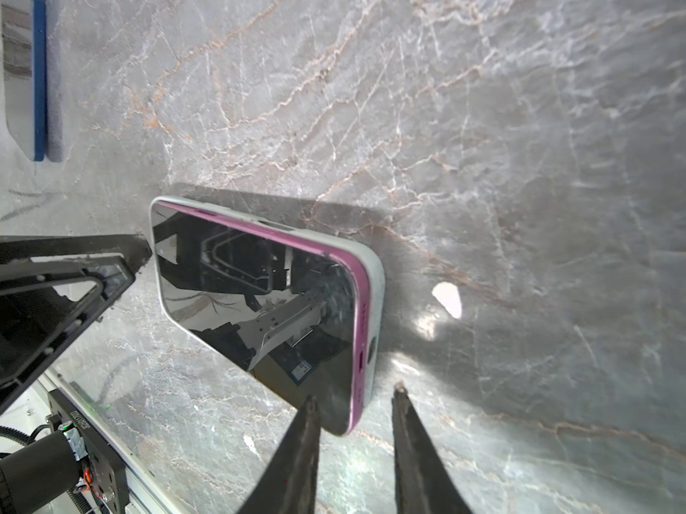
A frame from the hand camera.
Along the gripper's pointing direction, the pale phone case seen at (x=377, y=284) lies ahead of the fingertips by 0.027 metres.
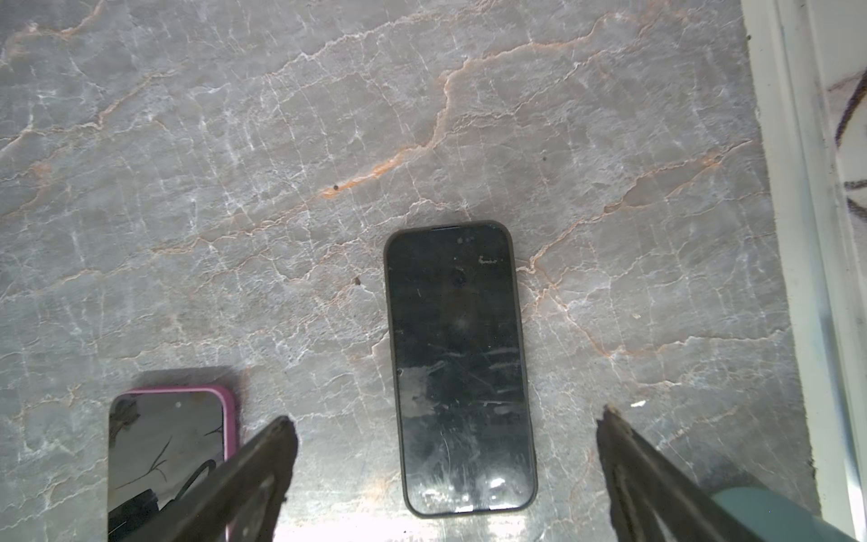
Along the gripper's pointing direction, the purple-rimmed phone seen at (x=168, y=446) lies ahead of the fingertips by 0.051 metres.
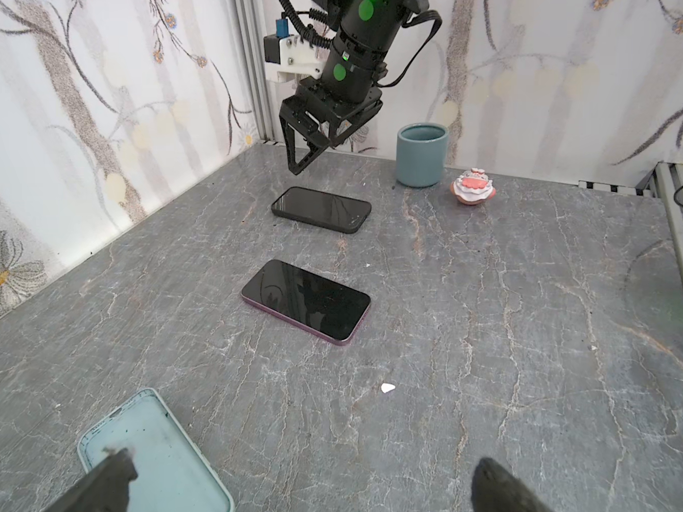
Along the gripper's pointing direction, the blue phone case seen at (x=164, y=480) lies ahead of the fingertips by 0.116 metres.
